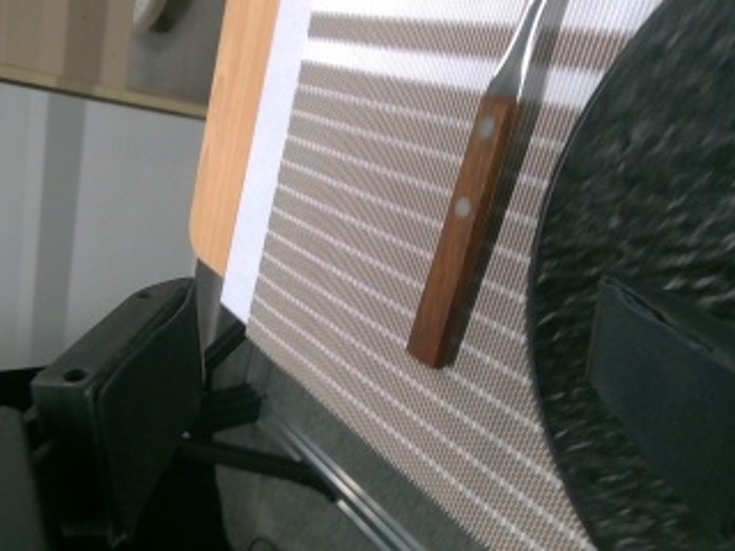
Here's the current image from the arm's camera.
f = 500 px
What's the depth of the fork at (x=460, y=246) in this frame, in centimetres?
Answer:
17.6
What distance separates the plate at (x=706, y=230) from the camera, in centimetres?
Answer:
12.2
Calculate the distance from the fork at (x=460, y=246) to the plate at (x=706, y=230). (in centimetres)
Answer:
7.2
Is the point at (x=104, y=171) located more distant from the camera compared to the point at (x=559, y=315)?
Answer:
yes
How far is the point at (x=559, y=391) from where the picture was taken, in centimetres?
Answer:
14.0
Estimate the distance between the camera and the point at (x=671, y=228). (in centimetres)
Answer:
12.5
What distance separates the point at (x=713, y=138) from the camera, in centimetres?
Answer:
12.0
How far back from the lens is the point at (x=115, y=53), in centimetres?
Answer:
111.2
